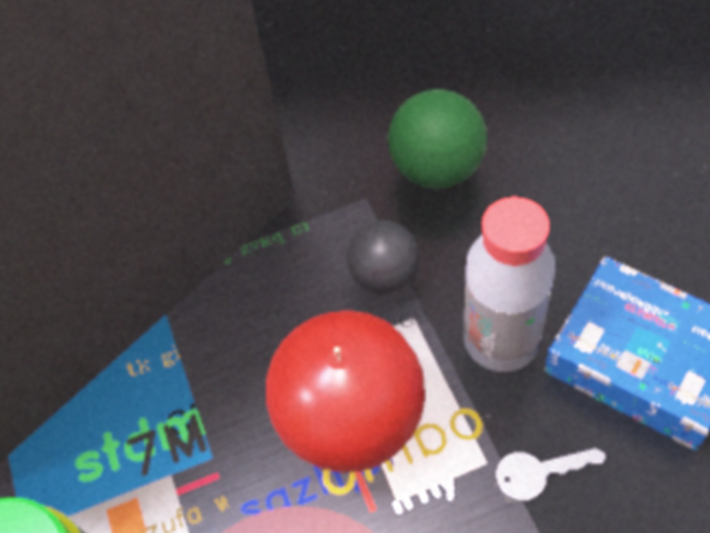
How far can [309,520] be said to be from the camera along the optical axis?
0.433 m

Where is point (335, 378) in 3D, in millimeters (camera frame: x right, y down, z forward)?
(-9, 53, 440)

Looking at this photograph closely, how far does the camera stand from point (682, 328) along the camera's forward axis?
1.615 feet

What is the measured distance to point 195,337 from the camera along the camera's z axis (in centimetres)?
54.3

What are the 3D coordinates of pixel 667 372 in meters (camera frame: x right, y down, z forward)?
(0.161, 0.054, 0.480)

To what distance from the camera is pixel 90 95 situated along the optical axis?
0.402 m

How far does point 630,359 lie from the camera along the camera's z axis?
1.593ft

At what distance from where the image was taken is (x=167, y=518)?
19.20 inches

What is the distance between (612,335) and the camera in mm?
493

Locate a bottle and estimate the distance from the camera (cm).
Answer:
(507, 287), 44.4 cm

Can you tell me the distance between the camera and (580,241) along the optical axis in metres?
0.558
